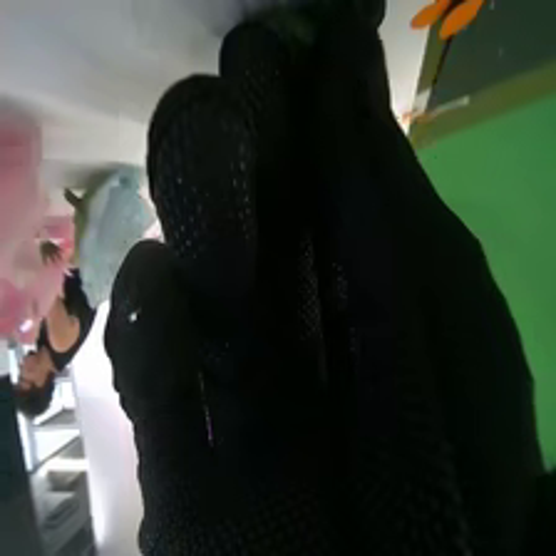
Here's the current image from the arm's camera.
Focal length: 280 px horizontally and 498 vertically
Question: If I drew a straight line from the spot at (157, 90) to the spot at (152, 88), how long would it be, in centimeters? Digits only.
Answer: 0.2

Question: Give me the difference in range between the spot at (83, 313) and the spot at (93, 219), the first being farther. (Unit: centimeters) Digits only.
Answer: 202.3

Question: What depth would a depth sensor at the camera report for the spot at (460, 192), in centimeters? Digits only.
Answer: 34.0

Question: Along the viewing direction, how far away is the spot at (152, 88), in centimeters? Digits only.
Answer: 9.2

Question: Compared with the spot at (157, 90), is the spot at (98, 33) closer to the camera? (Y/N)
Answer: Y

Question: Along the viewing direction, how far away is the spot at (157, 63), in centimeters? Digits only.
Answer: 8.2

